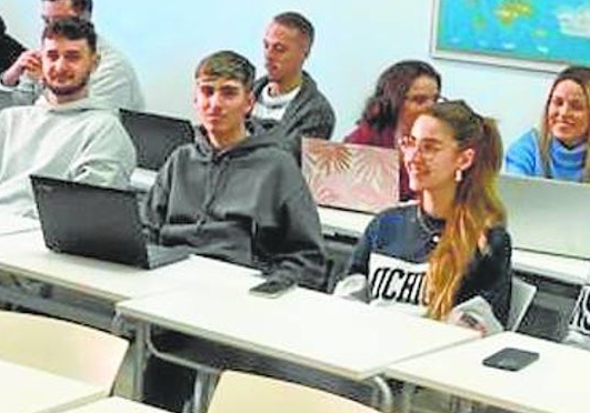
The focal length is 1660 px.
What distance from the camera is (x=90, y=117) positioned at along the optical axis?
4951 mm

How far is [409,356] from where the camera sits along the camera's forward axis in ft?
11.4

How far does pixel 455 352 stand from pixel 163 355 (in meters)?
0.76

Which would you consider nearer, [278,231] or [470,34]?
[278,231]

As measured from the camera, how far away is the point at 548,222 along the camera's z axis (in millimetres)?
4597

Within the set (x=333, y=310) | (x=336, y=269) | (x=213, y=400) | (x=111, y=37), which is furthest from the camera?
(x=111, y=37)

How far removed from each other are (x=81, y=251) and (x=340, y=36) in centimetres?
302

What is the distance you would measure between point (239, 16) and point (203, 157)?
284 centimetres

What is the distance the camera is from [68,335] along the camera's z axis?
3249mm

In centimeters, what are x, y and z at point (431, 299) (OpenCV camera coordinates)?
(32, 22, 395)

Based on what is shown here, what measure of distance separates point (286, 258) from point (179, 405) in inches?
20.0

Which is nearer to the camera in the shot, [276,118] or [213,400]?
[213,400]

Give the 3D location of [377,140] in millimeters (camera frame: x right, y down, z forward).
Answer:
(277, -223, 5642)

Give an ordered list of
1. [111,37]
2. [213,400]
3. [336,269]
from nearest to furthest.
[213,400] < [336,269] < [111,37]

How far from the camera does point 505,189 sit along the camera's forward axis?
4.64 metres

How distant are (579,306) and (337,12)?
3354 millimetres

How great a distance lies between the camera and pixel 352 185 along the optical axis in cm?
499

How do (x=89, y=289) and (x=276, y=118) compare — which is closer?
(x=89, y=289)

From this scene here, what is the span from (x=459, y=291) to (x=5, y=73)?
11.5 feet

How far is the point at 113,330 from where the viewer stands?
12.8ft

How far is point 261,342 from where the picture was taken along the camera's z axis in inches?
139

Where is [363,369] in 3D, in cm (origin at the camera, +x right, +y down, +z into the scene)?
(14, 33, 337)

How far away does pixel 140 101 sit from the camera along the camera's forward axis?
6707 mm
